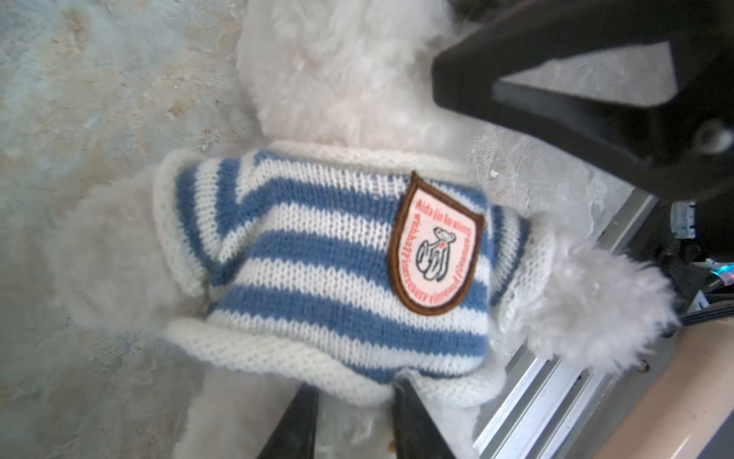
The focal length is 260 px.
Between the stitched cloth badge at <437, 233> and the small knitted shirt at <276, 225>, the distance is 50 mm.
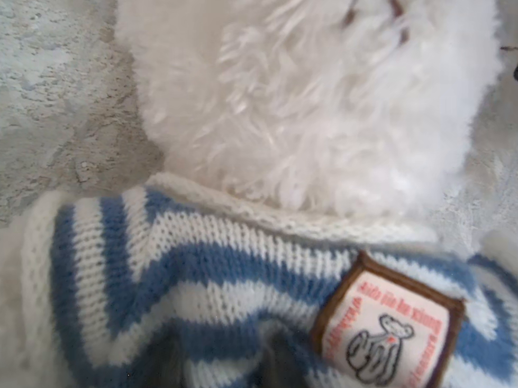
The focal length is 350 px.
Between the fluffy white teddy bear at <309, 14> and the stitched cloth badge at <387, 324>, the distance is 69 mm.
